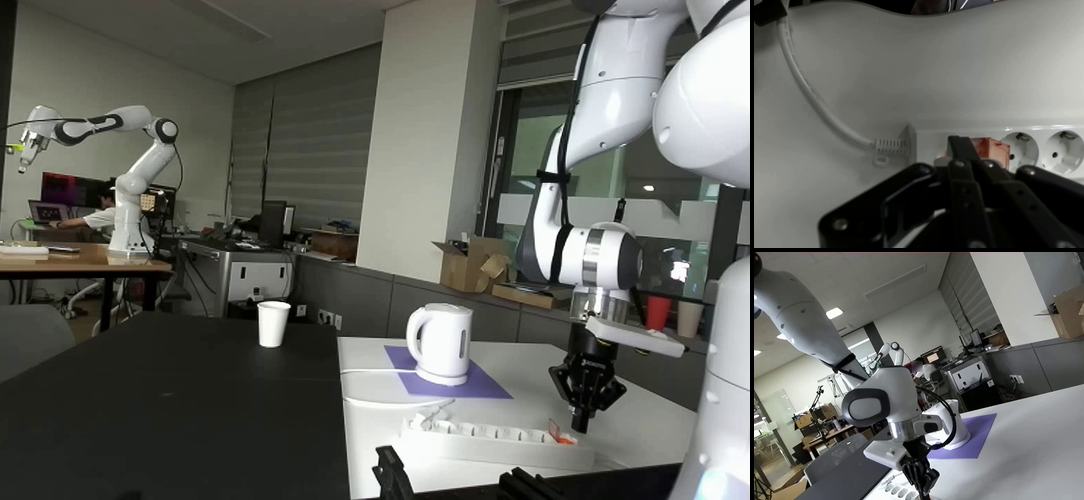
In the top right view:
Between the spot at [1044, 110] and the spot at [899, 147], which is nearer the lens? Tell me briefly.
Answer:
The spot at [899, 147] is closer to the camera.
How far from the camera would you say the spot at [820, 92] is? Give it in cm. Tell me briefly.
Answer:
Depth: 21cm.
Tell me the distance from the viewpoint to the spot at [1024, 96]. Give it in cm. Tell me briefly.
Answer:
24cm from the camera.
Please determine how far apart the spot at [1024, 96] and the spot at [820, 92] are. Give it in cm. Tell me briefly.
Answer:
Best guess: 19cm.
Work out how far the spot at [793, 44] is from the camera's viewpoint. Give it in cm. Tell me briefly.
Answer:
That's 20cm.
I want to know how far the spot at [819, 95] is from the camera. Give it in cm. Tell me briefly.
Answer:
21cm from the camera.
